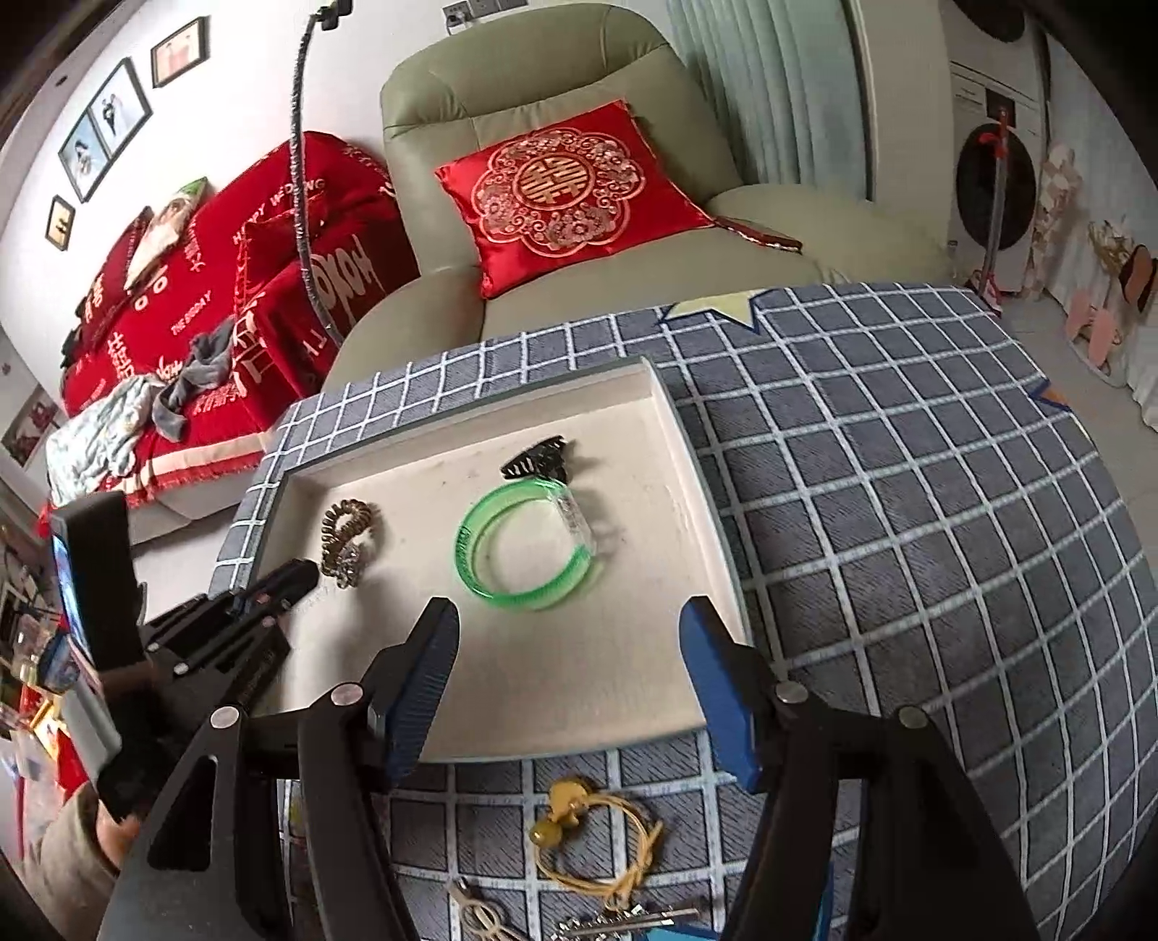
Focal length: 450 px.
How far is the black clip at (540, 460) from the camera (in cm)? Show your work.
True size ≈ 3.1 cm
Edge pixels: (511, 460), (564, 460)
Apparent size = 564 - 511 = 53 px
Depth = focal length × true size / apparent size = 450 × 3.1 / 53 = 26.3 cm
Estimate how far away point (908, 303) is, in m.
0.280
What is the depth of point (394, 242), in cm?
106.6
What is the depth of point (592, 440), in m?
0.277
